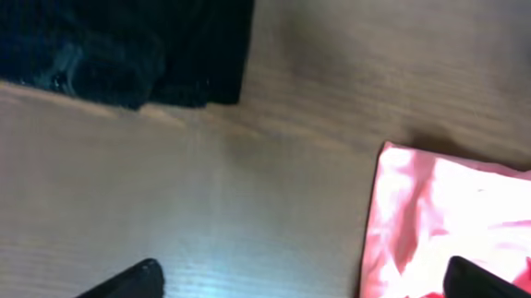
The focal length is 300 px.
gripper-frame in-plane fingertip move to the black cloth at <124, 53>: Left by 14 cm; up by 5 cm.
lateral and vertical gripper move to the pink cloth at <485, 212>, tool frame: Right by 16 cm; down by 8 cm.
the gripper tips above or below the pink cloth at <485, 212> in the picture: Below.
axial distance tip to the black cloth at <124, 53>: 18 cm.
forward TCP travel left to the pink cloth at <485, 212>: 15 cm.
